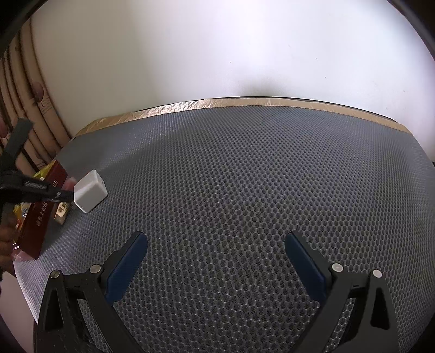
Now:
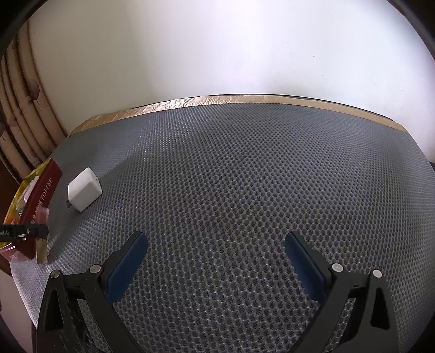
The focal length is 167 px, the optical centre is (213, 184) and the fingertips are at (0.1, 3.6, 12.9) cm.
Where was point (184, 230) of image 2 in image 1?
[189, 231]
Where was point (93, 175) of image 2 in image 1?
[99, 177]
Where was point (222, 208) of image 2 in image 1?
[226, 210]
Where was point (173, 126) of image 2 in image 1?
[177, 129]
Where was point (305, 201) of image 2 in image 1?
[308, 203]
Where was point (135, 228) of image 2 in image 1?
[140, 229]
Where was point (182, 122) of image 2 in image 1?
[187, 125]
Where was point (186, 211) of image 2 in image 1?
[191, 213]
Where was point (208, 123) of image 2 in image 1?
[213, 126]
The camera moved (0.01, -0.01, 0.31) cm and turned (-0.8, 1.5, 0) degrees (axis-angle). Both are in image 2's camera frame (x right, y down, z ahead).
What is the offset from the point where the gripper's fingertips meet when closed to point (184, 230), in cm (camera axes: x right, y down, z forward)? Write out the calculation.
Same point in image 1: (189, 231)
Lens distortion: small
Corrected for the turn = (189, 231) rotated by (0.8, -1.5, 0) degrees = (185, 229)
Shift in x = 185 - 184 = 1 px, too small to triangulate
Estimated depth ≈ 14.9 cm
Right of the camera ≈ -2.8 cm
Down from the camera ≈ 4.3 cm
From the fingertips = (right, down, depth) - fingertips = (-2.8, 4.3, 14.9) - (0.1, 3.6, 12.9) = (-2.9, 0.7, 2.0) cm
Is that point where the fingertips would close? no
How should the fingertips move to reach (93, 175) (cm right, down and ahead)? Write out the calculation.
Same point in image 1: (99, 177)
Lens distortion: too large to triangulate
Estimated depth ≈ 20.5 cm
Right of the camera ≈ -18.3 cm
Down from the camera ≈ -1.4 cm
From the fingertips = (right, down, depth) - fingertips = (-18.3, -1.4, 20.5) - (0.1, 3.6, 12.9) = (-18.4, -5.0, 7.6) cm
Is that point where the fingertips would close? no
